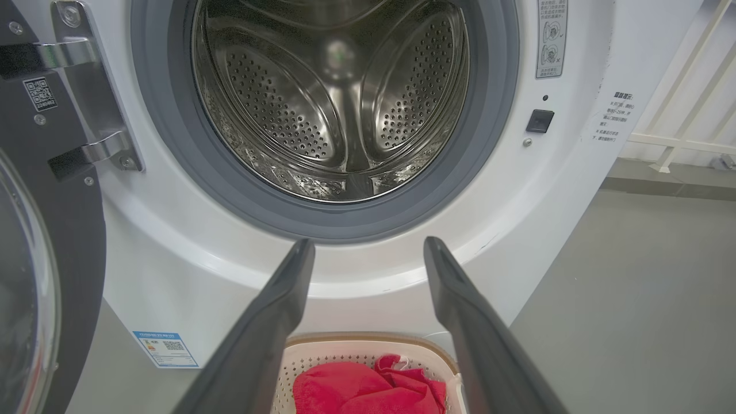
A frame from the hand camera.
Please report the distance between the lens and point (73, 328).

The camera is 21 cm from point (73, 328).

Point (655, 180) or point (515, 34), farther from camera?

Farther: point (655, 180)

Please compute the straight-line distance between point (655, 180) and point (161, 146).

roughly 195 cm

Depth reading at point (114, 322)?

Looks like 46 cm.

